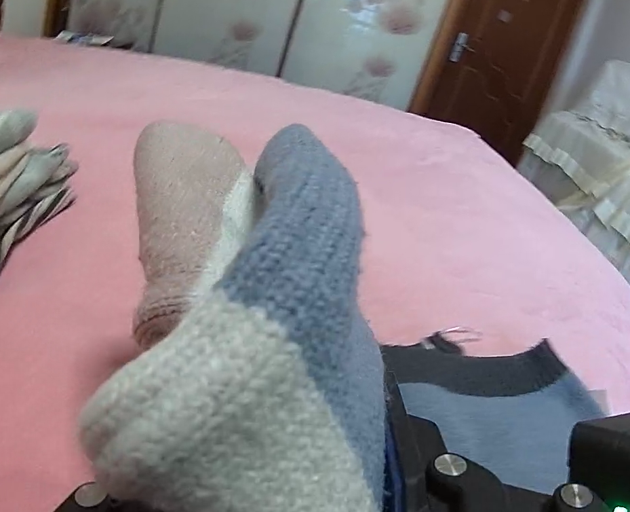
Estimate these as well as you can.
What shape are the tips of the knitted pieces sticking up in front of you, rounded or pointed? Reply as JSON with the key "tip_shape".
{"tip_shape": "rounded"}
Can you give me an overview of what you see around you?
I'm looking across a bed with a pink cover, with knitted fabric in grey, blue-grey and dusty pink standing up close to me. A blue garment with a dark edge lies on the bed to the right, and some bunched fabric is at the left. Behind the bed are pale panels with a floral design, a brown door and something draped in a ruffled white cover.
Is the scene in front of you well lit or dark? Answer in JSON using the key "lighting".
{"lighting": "well lit"}
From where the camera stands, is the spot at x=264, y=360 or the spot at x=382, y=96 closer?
the spot at x=264, y=360
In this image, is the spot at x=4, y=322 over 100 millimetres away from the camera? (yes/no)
yes
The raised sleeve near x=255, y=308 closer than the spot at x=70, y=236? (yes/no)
yes
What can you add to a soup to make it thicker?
A cornstarch slurry.
